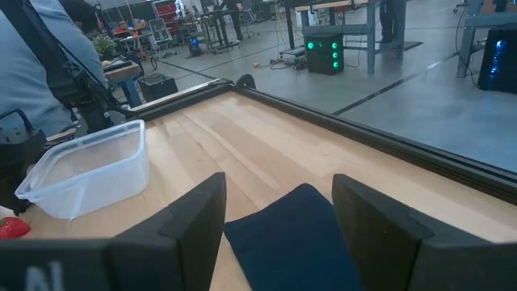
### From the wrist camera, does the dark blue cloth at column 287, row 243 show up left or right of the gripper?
right

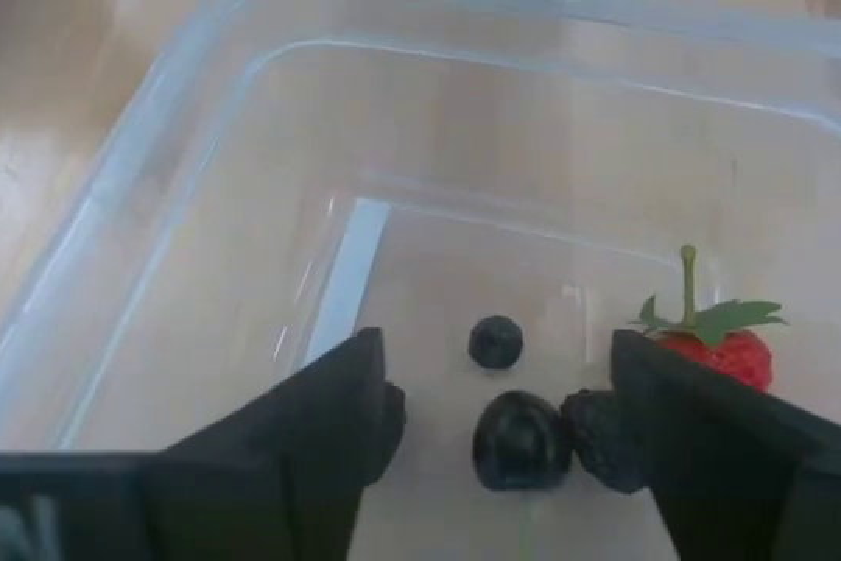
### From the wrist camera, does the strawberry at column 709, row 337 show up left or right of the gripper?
right

